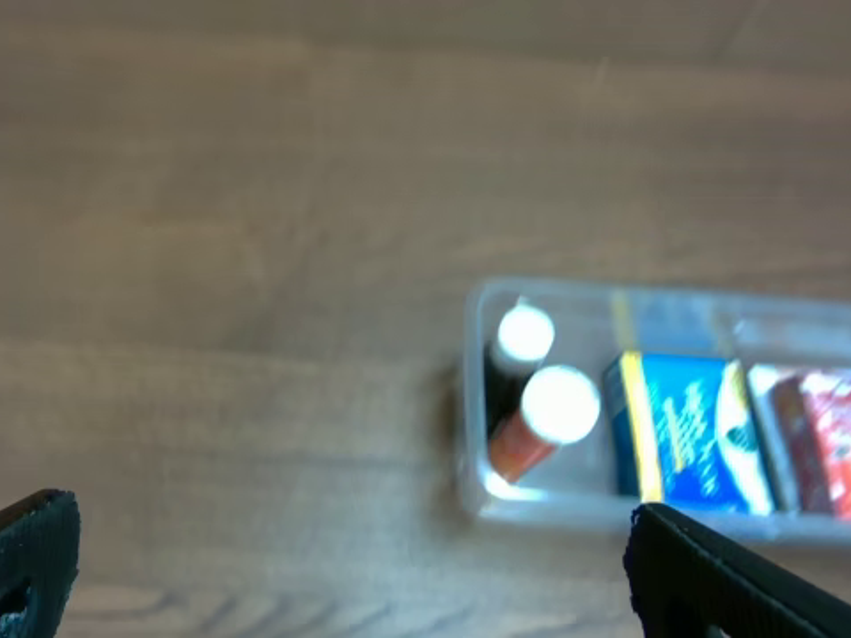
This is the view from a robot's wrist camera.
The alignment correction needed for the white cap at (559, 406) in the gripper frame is 3.8 inches right and 3.1 inches down.
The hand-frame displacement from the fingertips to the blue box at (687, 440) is 8.5 inches right, 6.2 inches down and 8.9 inches forward.
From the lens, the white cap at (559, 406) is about 10.4 inches away.
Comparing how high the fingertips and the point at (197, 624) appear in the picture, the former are higher.
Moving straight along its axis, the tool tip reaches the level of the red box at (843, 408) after 8.3 inches.
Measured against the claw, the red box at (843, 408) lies right.
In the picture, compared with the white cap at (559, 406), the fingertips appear lower.
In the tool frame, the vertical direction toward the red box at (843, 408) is down.
